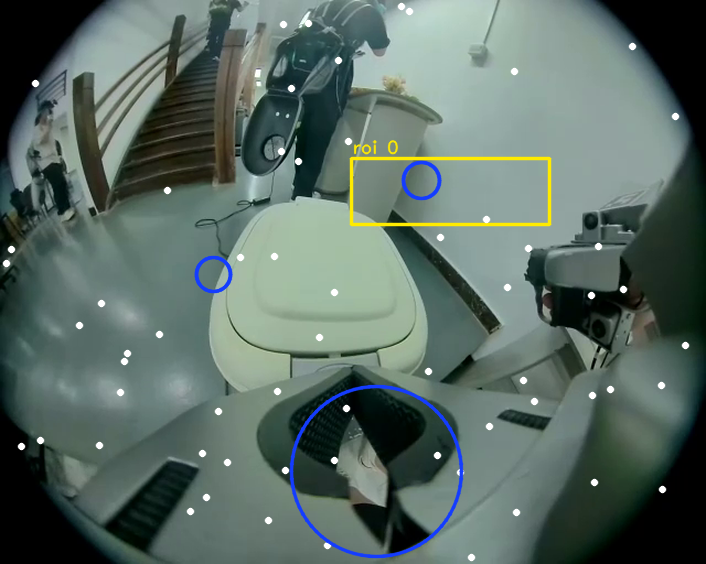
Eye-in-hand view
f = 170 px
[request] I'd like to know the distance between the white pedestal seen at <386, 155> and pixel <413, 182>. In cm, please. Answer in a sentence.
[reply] My estimate is 44.1 centimeters.
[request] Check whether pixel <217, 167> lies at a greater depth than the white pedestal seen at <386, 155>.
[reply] Yes.
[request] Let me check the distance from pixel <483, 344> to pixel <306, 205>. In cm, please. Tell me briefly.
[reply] Somewhere around 101.0 centimeters.
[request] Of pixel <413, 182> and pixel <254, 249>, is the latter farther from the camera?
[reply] No.
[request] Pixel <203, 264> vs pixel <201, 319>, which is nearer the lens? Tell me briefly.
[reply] Should be pixel <201, 319>.
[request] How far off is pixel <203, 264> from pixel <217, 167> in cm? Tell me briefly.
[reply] Roughly 116.0 centimeters.
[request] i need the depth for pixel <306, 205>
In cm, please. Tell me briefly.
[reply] Approximately 26.9 centimeters.
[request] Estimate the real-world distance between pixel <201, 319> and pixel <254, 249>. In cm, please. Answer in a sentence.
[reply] That's roughly 55.0 centimeters.
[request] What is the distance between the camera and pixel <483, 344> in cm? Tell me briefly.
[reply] Depth: 72.5 centimeters.
